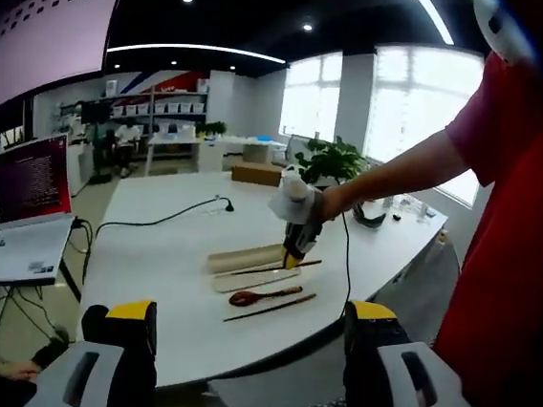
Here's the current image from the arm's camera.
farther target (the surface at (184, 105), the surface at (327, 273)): the surface at (184, 105)
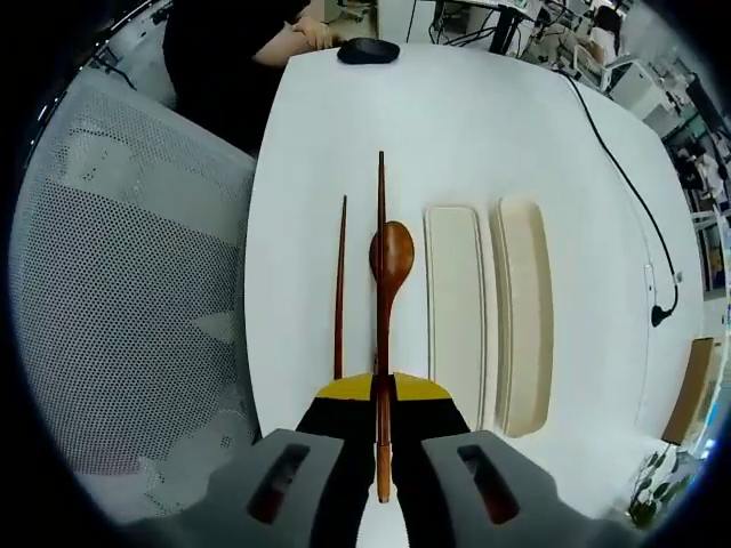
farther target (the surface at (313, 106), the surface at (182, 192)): the surface at (313, 106)
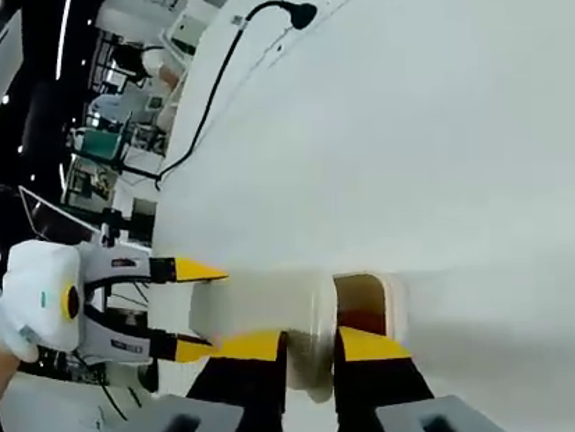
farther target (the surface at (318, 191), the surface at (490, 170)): the surface at (318, 191)
